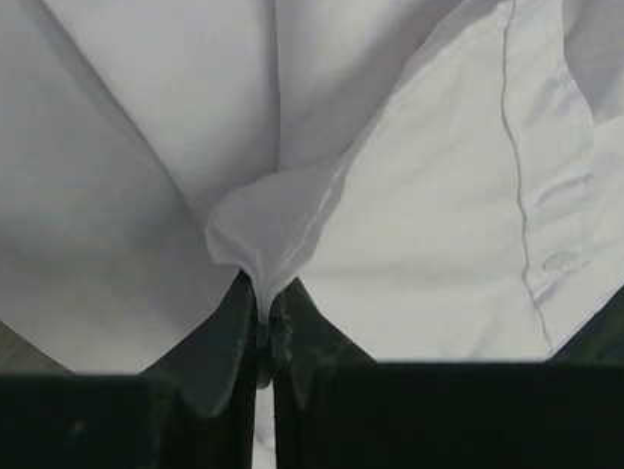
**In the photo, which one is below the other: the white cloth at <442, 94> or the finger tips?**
The finger tips

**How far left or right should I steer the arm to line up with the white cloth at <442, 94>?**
Right by 4.7 centimeters

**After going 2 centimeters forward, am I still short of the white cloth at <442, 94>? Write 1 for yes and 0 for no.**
1

